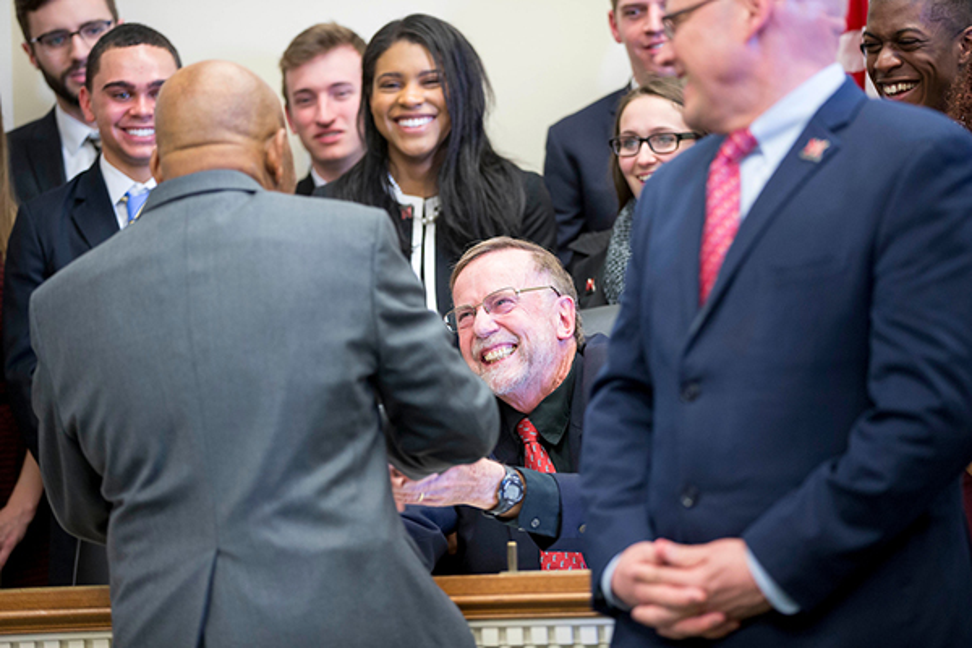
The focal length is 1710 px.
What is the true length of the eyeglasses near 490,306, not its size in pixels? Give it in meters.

0.16

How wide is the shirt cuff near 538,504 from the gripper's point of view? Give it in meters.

0.08

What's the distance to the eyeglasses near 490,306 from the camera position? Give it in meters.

2.51

